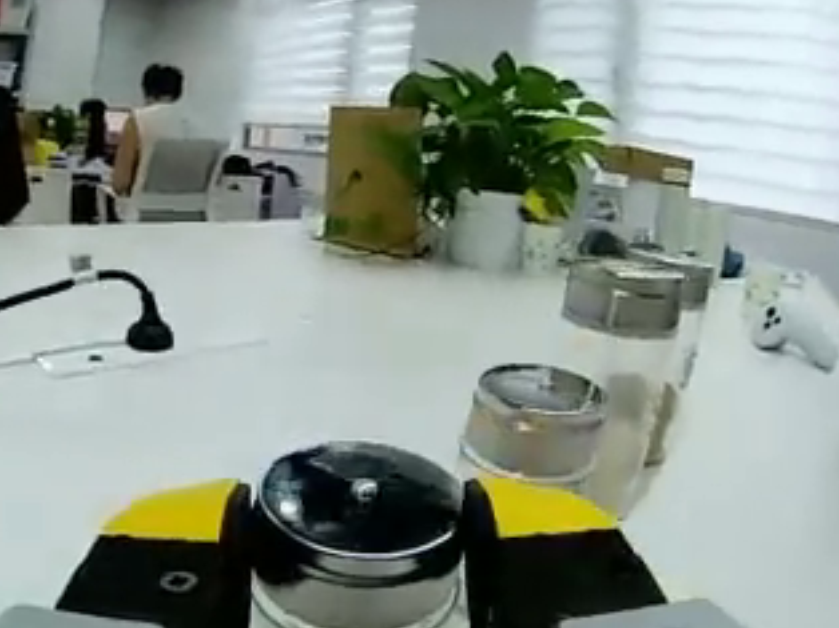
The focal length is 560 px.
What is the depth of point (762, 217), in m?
1.876
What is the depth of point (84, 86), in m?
4.487
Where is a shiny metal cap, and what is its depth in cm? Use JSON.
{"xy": [359, 549], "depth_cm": 8.6}
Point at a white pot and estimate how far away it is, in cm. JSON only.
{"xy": [484, 236], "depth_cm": 88.3}
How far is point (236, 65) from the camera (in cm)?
430.7
